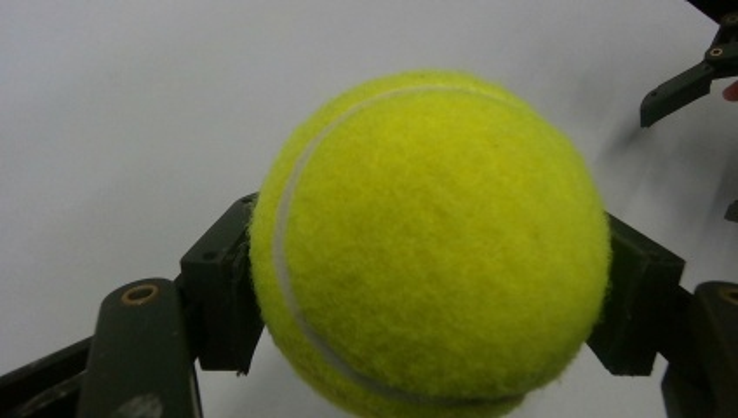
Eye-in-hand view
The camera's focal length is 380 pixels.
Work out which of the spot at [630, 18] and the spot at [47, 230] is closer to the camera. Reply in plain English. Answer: The spot at [47, 230], it seems.
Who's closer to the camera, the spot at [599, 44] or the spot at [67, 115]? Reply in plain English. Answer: The spot at [67, 115] is in front.
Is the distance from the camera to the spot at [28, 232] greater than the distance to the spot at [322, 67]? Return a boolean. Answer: false
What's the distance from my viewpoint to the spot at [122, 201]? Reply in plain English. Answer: Looks like 173 mm.
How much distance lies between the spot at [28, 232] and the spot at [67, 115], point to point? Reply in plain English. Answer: approx 58 mm
